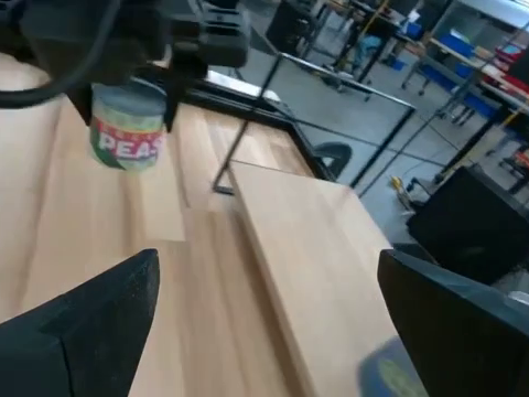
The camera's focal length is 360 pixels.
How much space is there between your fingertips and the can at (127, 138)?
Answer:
around 211 millimeters
